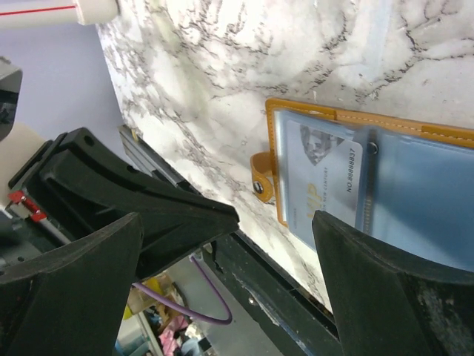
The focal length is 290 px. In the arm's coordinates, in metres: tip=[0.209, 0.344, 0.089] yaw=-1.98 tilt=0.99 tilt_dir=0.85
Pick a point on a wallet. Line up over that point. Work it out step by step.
Wallet: at (392, 177)
Where the gripper would land: (312, 177)
Gap right in the image ≈ 0.043 m
Gap up in the image ≈ 0.023 m
Image right, in the arm's axes = (cos(yaw), sin(yaw)) = (cos(-1.98), sin(-1.98)) = (-0.398, -0.917)
Image up, in the arm's axes = (-sin(yaw), cos(yaw)) = (0.917, -0.398)
Move = gap right · image right + gap up · image up = 0.043 · (-0.398, -0.917) + 0.023 · (0.917, -0.398) = (0.004, -0.049) m
Goal = tip + move = (0.209, 0.344) + (0.004, -0.049) = (0.213, 0.295) m
Length of the move = √(0.004² + (-0.049)²) = 0.049 m
Lined up before the move (within 0.02 m)? 0.049 ≥ 0.02, so no
